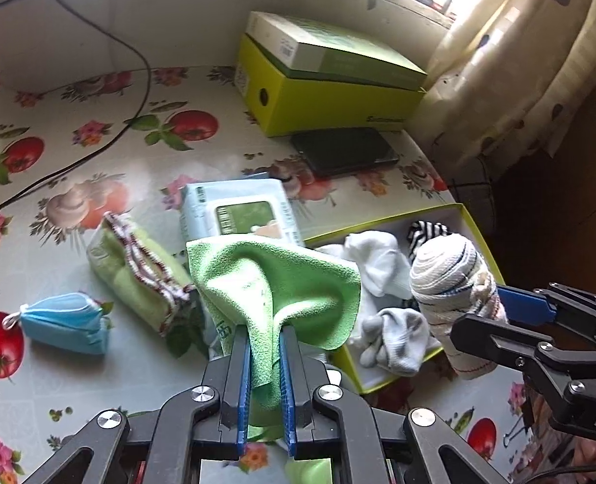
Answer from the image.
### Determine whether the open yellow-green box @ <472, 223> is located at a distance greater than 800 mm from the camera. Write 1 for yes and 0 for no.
0

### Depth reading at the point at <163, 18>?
Close to 322 mm.

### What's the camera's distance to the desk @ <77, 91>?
The desk @ <77, 91> sits about 340 mm away.

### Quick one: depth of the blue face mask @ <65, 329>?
Looks like 183 mm.

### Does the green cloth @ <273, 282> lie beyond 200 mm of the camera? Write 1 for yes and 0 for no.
0

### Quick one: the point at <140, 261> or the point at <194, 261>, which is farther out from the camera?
Looks like the point at <140, 261>.

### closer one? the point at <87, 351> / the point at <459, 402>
The point at <87, 351>, I think.

